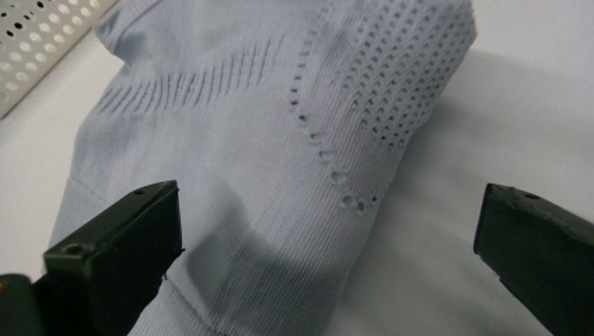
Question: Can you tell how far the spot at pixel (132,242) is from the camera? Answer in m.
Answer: 0.066 metres.

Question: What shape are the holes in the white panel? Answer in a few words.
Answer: Round or oval

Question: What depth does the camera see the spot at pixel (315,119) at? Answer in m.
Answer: 0.084 metres.

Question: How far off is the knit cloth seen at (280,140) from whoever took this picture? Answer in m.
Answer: 0.089 metres.

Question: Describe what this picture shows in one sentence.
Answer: A light blue-grey knitted fabric item with patterns of small holes lies on a white surface, with the dark jaws of a gripper on either side at the bottom.

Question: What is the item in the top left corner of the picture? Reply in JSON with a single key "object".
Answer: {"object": "white perforated panel"}

